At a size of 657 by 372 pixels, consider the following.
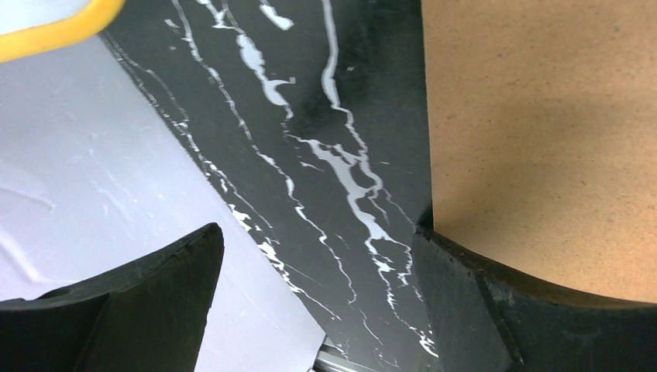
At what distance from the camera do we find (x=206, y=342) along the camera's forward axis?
0.267 m

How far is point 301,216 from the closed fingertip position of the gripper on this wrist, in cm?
3.4

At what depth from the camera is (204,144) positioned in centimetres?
17.3

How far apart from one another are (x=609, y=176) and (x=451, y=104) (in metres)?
0.049

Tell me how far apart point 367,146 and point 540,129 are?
0.055 metres

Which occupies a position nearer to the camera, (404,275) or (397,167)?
(397,167)

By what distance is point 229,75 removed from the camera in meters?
0.131

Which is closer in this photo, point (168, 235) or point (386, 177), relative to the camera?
point (386, 177)

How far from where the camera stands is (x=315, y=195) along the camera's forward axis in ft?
0.537

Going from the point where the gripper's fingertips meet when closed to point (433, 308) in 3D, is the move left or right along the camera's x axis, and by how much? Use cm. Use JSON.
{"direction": "right", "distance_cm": 4.3}

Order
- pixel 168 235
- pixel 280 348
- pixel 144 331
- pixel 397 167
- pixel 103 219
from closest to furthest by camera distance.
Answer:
pixel 144 331 < pixel 397 167 < pixel 103 219 < pixel 168 235 < pixel 280 348

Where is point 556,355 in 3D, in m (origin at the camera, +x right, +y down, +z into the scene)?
(0.042, 0.030, 0.059)

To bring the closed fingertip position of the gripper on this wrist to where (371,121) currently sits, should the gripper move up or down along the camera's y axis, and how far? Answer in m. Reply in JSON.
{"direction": "up", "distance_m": 0.041}

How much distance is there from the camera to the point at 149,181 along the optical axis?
0.742ft

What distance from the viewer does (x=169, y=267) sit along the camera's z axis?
0.313ft

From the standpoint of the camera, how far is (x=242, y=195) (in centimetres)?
19.5

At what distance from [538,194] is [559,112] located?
3.1 centimetres

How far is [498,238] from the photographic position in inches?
5.06

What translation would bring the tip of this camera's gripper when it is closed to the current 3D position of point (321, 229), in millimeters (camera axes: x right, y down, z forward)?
(2, 4, 35)

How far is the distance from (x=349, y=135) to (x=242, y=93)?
0.047m

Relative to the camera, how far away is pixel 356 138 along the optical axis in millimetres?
126

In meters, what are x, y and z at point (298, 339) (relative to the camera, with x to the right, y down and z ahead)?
(-0.026, 0.162, 0.361)

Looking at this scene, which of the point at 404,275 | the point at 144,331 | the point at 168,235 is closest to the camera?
the point at 144,331

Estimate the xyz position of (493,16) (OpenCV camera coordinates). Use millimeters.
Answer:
(41, -41, 79)

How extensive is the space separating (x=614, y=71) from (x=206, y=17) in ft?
0.393

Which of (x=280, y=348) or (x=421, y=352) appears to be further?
(x=280, y=348)

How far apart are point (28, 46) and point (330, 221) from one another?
0.429 ft
